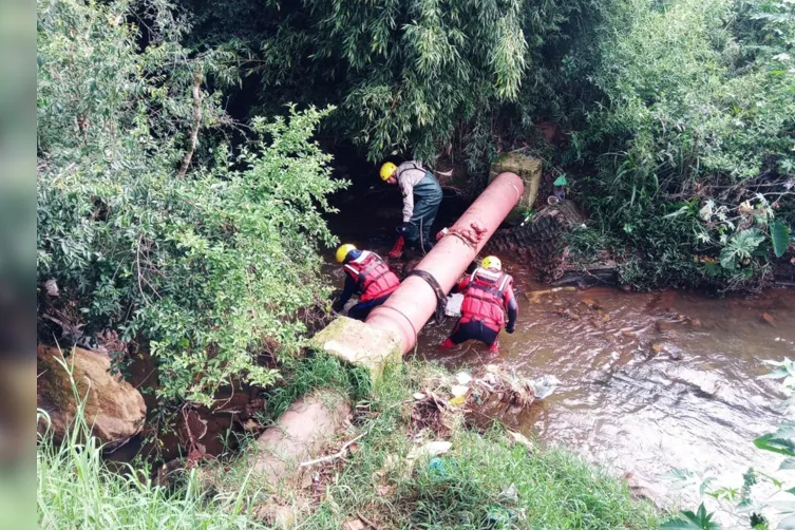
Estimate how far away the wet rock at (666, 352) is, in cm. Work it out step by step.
Edges: (650, 348), (682, 355)
Actual size ≈ 35.9 cm
Apparent size = sqrt((682 - 650)^2 + (355 - 348)^2) = 33 px
Focal length ≈ 580 px
Distance from the camera = focal length * actual size / apparent size = 580 * 35.9 / 33 = 631.0 cm
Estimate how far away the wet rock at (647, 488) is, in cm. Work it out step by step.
Edges: (624, 477), (664, 502)
Actual size ≈ 36.1 cm
Apparent size = sqrt((664 - 624)^2 + (502 - 477)^2) = 47 px
Distance from the camera = focal length * actual size / apparent size = 580 * 36.1 / 47 = 445.5 cm
